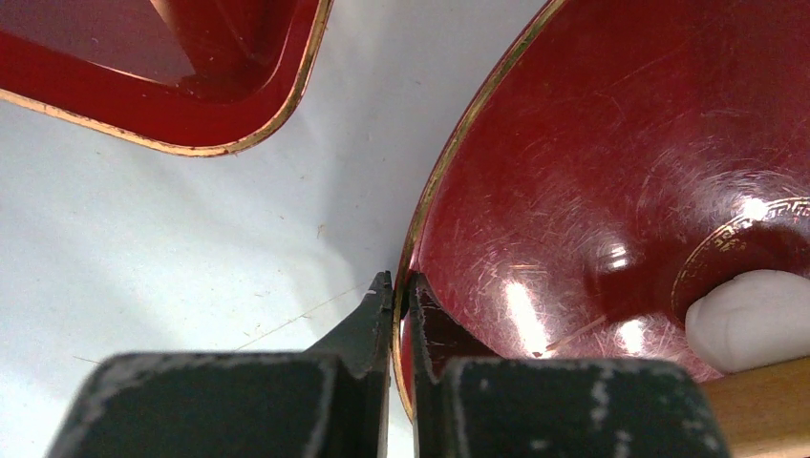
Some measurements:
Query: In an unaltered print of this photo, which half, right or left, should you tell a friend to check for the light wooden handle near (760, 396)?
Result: Right
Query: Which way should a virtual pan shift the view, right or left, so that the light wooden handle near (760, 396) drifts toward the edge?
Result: Left
